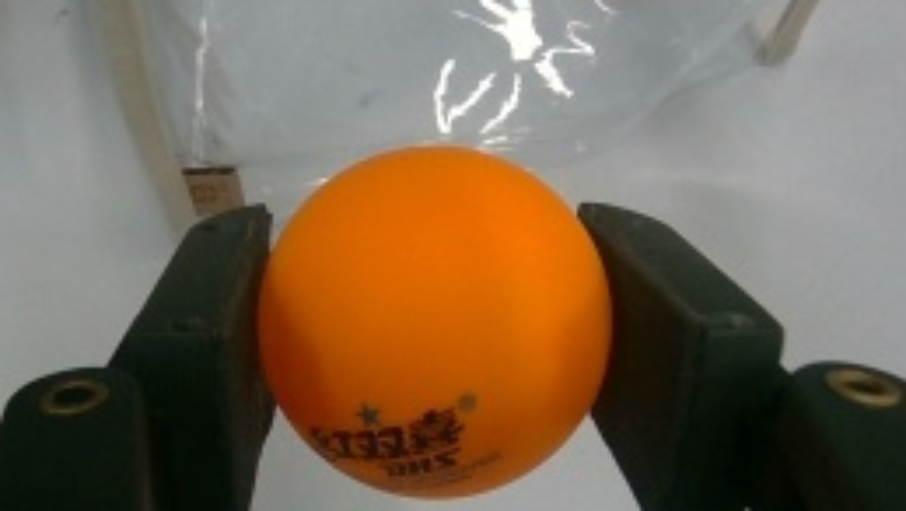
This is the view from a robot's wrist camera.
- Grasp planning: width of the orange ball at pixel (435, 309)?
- 0.042 m
